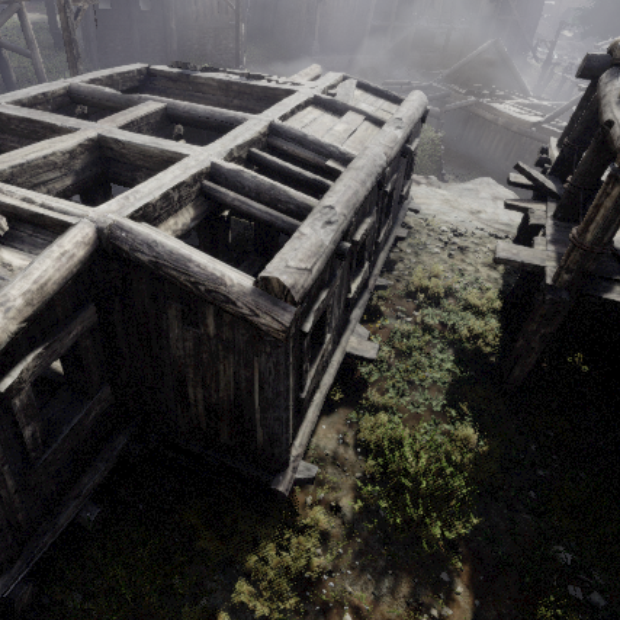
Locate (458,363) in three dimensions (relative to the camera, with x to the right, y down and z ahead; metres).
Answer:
(2.76, 0.97, 9.11)

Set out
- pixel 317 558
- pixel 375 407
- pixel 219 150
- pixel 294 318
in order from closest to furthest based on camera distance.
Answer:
pixel 294 318 < pixel 317 558 < pixel 219 150 < pixel 375 407

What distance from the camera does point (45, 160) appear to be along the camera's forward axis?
631cm

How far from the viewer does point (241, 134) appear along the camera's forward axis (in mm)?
7623

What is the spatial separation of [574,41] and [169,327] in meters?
95.9

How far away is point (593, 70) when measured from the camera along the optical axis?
1068 centimetres

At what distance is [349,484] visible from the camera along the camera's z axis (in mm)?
7046

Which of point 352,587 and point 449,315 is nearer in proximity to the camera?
point 352,587

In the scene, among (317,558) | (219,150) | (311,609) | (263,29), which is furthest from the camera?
(263,29)

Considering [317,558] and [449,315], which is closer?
[317,558]

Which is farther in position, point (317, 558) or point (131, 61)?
point (131, 61)

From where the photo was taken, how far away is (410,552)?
20.8 ft

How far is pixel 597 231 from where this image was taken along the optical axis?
6387 mm

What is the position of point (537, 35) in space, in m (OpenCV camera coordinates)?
(36.49, -44.47, 74.09)

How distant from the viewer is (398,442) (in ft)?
25.2

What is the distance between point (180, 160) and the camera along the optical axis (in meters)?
6.86

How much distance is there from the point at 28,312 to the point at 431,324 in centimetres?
768

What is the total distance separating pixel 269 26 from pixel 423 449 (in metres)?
43.5

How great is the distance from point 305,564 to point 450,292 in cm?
691

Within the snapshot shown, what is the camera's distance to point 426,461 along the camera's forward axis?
691 centimetres

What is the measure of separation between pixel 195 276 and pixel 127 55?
2977 cm

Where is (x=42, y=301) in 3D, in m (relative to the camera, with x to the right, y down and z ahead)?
(-2.65, -0.10, 4.44)

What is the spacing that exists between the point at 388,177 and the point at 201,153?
12.9 feet
